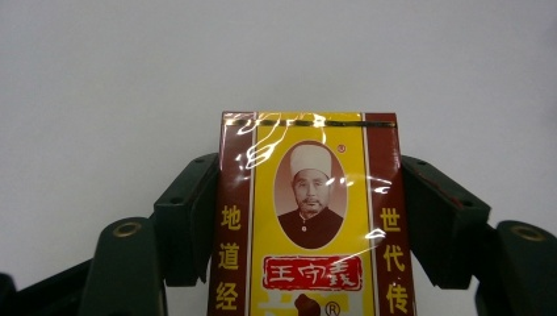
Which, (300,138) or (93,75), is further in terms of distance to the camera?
(93,75)

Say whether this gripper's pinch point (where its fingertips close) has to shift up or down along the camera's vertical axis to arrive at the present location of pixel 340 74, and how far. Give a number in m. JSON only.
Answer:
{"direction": "up", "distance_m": 0.053}

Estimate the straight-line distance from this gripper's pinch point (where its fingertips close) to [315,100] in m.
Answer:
0.05

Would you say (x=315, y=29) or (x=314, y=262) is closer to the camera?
(x=314, y=262)

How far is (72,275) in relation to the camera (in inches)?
2.40

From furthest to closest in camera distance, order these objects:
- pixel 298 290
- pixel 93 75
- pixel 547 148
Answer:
pixel 93 75 → pixel 547 148 → pixel 298 290

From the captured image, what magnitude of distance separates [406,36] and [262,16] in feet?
0.28

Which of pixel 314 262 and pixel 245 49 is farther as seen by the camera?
pixel 245 49

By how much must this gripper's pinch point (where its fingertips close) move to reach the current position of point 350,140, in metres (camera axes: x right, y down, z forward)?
(0.012, -0.013, -0.027)

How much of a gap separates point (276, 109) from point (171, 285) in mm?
98

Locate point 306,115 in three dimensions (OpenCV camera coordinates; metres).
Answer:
(0.009, -0.013, 0.088)

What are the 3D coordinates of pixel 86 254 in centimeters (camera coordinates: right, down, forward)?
(-8.4, 4.2, 12.3)

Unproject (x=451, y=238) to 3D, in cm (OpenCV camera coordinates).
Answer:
(4.1, 1.9, 6.7)

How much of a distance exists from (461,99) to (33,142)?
0.723ft

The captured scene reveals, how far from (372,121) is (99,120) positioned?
0.14 m

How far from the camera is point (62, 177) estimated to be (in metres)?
0.14

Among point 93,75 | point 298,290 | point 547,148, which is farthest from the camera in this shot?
point 93,75

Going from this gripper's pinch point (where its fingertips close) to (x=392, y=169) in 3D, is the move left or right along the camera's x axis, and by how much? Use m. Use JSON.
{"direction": "right", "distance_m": 0.024}

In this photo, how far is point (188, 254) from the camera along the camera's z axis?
0.226 ft

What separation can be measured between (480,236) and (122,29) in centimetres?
19.9

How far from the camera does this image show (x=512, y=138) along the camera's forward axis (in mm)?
138

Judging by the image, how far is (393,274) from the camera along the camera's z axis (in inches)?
2.98

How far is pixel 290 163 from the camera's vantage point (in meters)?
0.09

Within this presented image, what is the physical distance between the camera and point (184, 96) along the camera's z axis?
0.15 meters

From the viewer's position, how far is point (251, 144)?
0.09m

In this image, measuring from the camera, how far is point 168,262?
70 mm

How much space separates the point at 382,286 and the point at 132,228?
0.06m
